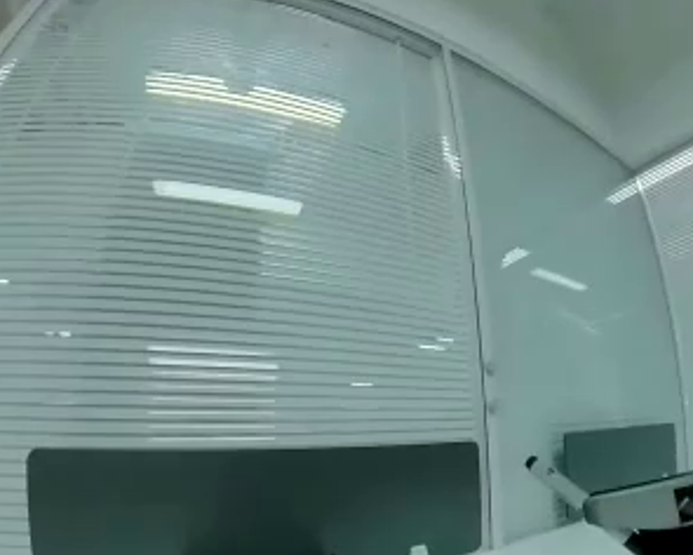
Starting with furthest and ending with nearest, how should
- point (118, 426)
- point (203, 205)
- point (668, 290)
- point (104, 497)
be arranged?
point (668, 290) → point (203, 205) → point (118, 426) → point (104, 497)

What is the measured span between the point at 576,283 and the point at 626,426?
500mm

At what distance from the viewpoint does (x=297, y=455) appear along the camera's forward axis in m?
0.514

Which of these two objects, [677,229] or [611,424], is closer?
[611,424]

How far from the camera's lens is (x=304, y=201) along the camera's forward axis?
0.783 meters

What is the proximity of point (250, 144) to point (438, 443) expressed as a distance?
739mm

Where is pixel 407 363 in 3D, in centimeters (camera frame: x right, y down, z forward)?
(12.3, 17.1, 70.0)

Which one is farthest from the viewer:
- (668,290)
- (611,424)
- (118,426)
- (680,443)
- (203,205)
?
(668,290)

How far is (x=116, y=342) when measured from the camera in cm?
54.7

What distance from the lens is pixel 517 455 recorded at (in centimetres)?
68.9

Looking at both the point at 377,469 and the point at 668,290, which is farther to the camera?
the point at 668,290

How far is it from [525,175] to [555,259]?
313mm

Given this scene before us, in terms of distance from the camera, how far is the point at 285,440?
559 mm

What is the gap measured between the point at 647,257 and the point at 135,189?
6.267 ft

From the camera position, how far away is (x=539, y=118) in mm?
1372

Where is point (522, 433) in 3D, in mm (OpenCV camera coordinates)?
(422, 357, 719)

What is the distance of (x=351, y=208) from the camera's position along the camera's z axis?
32.17 inches

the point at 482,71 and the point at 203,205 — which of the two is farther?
the point at 482,71

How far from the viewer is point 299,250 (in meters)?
0.729

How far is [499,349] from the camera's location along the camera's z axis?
79.4cm

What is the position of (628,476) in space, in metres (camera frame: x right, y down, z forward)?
(0.874, 0.559, 0.757)

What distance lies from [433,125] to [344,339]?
734 mm

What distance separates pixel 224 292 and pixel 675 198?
2025 mm
